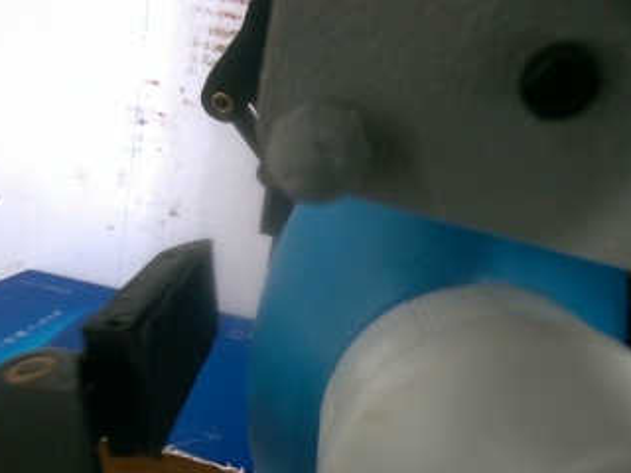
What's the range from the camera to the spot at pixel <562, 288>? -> 6.9 centimeters
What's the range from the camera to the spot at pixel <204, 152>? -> 34.6 centimeters
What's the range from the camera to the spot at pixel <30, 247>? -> 38.2 centimeters
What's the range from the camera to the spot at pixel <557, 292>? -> 6.8 centimeters
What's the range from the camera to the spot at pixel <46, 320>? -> 31.3 centimeters
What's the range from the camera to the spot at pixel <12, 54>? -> 34.2 centimeters
